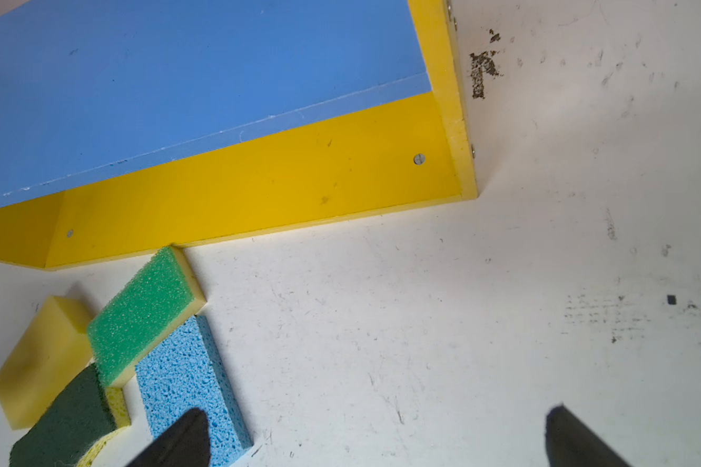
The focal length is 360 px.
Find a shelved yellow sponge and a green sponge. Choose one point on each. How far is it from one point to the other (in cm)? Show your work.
Shelved yellow sponge: pixel (50, 353), depth ≈ 35.6 cm
Green sponge: pixel (159, 298), depth ≈ 33.6 cm
Gap across the image ≈ 13.4 cm
Depth gap = 35.6 − 33.6 = 2.0 cm
Total distance = √(gap across the image² + depth gap²) = √(13.4² + 2.0²) = 13.5 cm
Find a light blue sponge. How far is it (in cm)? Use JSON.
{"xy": [180, 373], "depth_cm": 30.9}
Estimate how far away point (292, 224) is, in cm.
32.0
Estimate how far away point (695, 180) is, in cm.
23.5
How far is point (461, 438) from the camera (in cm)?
23.6
